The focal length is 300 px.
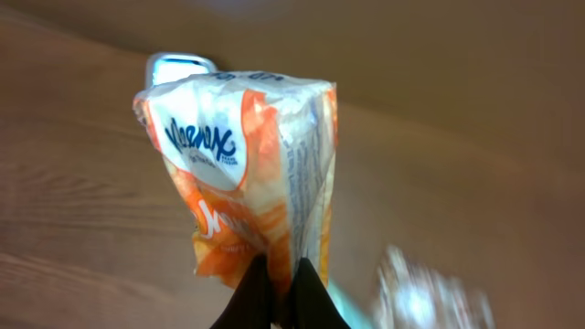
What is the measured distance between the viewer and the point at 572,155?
535 mm

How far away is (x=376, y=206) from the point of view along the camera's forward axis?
0.475 meters

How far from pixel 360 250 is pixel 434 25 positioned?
33.3 centimetres

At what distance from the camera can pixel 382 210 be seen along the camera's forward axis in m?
0.474

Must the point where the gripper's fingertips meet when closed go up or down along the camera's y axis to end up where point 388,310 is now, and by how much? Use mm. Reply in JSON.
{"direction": "down", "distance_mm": 174}

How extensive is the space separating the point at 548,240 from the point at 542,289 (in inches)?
3.15

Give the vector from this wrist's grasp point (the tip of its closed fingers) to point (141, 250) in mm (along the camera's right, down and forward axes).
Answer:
(-214, 91, 330)

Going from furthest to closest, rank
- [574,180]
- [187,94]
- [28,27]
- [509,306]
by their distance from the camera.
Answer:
[28,27], [574,180], [509,306], [187,94]

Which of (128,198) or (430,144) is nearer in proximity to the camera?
(128,198)

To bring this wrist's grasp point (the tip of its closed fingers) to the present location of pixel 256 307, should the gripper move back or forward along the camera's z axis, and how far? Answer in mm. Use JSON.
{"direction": "back", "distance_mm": 34}

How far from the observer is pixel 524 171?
1.697ft

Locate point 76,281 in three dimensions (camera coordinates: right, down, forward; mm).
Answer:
(-294, 164, 405)

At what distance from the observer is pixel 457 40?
0.407 meters

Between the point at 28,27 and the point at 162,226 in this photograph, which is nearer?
the point at 162,226

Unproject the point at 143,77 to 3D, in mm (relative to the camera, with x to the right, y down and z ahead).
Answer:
(-264, -156, 534)

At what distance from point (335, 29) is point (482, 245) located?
1.322 ft

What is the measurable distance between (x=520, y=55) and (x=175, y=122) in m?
0.502

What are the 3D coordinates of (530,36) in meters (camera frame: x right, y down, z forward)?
(0.309, -0.163, 0.377)

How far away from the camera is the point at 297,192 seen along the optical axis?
2.93 inches

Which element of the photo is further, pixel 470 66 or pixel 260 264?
pixel 470 66

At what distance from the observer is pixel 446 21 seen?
0.385 metres

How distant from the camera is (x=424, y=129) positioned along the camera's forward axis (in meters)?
0.535

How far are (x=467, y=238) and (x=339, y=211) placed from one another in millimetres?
208

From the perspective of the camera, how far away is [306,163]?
0.075 m

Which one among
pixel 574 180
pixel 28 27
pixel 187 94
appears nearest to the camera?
pixel 187 94

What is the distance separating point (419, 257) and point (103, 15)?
664 millimetres

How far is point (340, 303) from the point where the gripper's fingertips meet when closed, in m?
0.369
